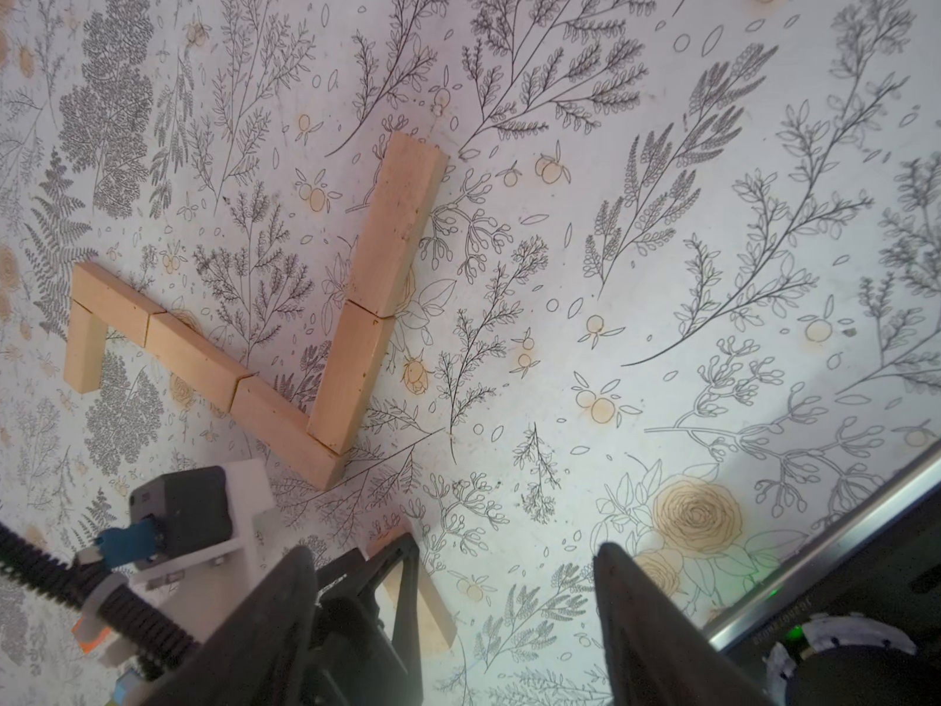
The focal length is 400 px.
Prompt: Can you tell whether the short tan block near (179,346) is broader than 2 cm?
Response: Yes.

